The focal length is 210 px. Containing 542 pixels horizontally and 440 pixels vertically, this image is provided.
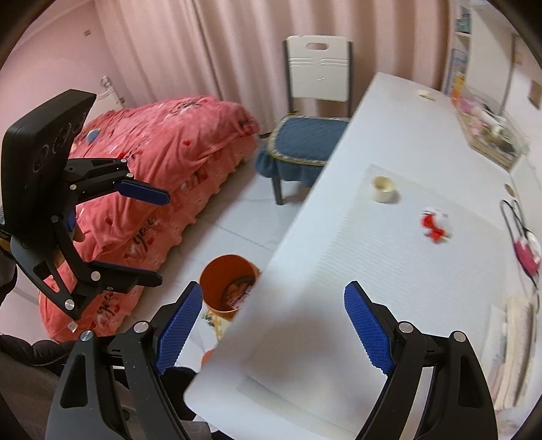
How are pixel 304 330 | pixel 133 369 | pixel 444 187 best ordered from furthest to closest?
1. pixel 444 187
2. pixel 304 330
3. pixel 133 369

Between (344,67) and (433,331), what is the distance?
3.733ft

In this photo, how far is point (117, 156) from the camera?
38.61 inches

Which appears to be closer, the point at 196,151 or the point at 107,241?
the point at 107,241

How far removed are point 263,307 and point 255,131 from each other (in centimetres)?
133.8

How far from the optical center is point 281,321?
0.244m

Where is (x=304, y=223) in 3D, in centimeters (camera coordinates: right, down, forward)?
(5.3, 0.6, 32.6)

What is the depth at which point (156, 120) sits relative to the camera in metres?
1.163

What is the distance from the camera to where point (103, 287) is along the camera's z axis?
100 millimetres

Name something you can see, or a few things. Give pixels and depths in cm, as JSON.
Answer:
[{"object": "red-and-white wrapper", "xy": [434, 225], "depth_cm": 25.5}, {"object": "pink-quilted bed", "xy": [176, 162], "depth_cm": 95.6}]

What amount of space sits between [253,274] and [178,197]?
575mm

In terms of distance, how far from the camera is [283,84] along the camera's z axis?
1.268 meters

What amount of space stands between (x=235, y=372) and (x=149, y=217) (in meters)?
0.935

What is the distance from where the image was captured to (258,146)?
1536mm

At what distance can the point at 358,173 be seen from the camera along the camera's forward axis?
14.74 inches

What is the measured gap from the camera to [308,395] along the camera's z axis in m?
0.181

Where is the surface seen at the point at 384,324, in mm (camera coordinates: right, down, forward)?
(48, 43, 72)

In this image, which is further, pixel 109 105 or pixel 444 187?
pixel 109 105
